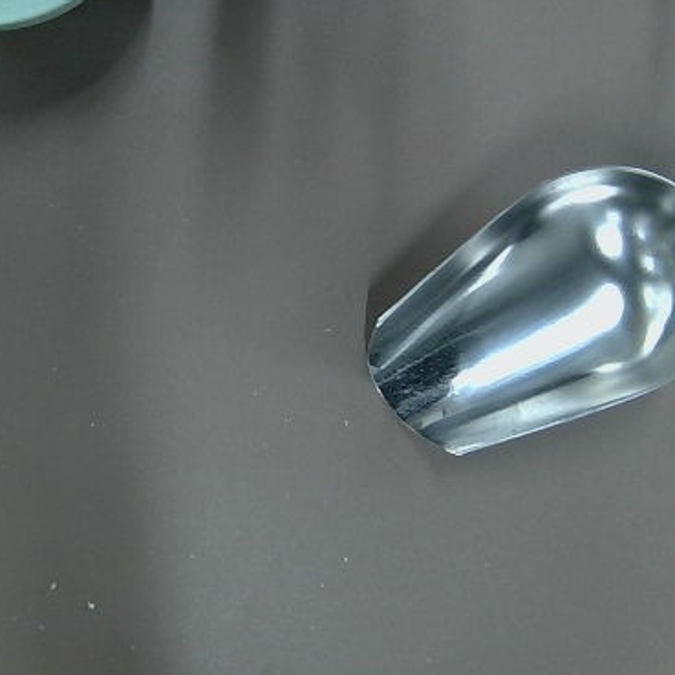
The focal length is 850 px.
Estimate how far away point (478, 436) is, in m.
0.371
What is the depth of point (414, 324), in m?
0.366
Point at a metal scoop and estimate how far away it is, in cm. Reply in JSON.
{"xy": [588, 295], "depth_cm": 36.1}
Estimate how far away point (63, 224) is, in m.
0.378
